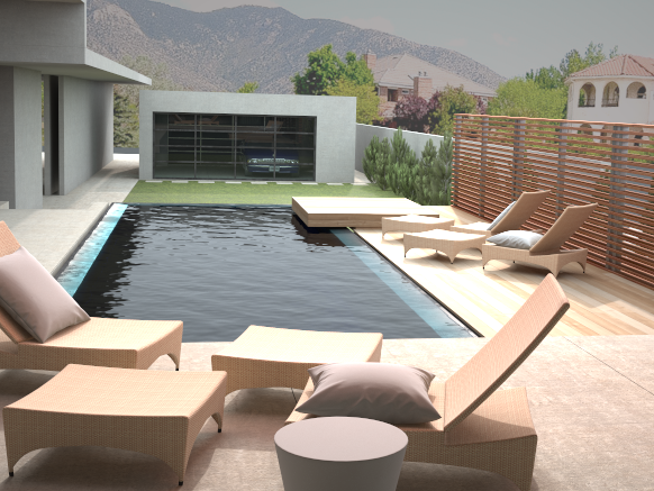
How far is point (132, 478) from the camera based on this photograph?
421 cm

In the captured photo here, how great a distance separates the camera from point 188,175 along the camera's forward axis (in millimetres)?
31719

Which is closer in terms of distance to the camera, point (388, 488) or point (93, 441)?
point (388, 488)

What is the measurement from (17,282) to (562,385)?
3.06 m

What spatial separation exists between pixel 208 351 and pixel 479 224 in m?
7.78

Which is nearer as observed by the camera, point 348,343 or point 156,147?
point 348,343

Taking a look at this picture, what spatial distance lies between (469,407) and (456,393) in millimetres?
401

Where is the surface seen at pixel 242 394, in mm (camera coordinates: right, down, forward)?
(-451, 801, 5395)

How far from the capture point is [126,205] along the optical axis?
57.8 feet

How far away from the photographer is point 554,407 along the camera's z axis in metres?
5.24

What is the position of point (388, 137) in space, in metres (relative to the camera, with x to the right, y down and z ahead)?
(1.99, -3.48, 31.94)

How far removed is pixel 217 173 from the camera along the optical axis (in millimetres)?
31824

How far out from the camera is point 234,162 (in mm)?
31817

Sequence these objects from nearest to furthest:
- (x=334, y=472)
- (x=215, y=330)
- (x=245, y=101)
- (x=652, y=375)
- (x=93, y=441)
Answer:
1. (x=334, y=472)
2. (x=93, y=441)
3. (x=652, y=375)
4. (x=215, y=330)
5. (x=245, y=101)

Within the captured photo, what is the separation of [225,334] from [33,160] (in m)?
13.4

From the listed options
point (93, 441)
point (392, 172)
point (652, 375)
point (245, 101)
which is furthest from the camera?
point (245, 101)

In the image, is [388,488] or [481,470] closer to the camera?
[388,488]

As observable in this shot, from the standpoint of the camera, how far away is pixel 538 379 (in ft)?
18.9

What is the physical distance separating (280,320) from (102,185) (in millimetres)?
20904

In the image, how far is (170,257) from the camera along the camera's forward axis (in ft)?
39.0

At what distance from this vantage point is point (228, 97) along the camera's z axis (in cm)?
3138

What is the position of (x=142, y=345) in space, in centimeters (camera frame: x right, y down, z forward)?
(-96, 52, 527)

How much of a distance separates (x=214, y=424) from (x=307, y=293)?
4.98 meters
